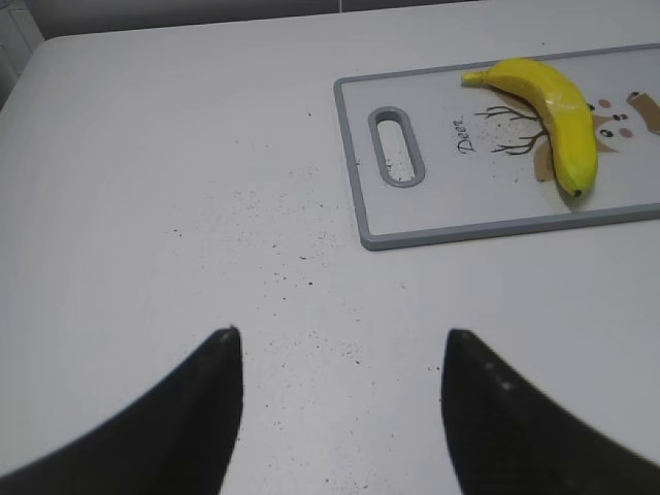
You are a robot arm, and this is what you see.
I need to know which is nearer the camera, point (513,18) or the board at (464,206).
the board at (464,206)
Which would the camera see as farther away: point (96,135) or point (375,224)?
point (96,135)
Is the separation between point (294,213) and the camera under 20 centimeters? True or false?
false
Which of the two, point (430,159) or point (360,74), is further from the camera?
point (360,74)
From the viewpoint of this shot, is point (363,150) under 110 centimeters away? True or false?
true
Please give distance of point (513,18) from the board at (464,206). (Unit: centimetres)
32.2 centimeters
